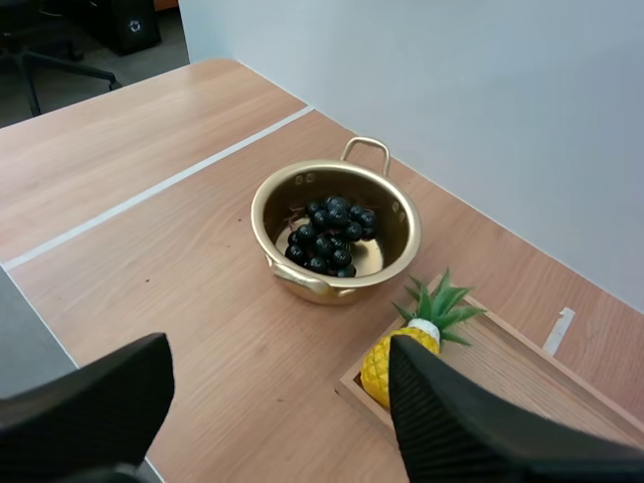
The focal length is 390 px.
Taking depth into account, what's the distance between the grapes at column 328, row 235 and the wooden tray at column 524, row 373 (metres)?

~0.229 meters

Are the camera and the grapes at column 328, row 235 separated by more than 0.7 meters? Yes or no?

no

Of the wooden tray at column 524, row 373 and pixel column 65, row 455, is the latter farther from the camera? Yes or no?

no

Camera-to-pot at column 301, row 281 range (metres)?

~0.303 meters

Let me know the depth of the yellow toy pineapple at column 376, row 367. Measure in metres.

~0.301 meters

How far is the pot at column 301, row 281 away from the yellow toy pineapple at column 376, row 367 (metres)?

~0.089 meters

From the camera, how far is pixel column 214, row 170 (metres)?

~0.503 meters

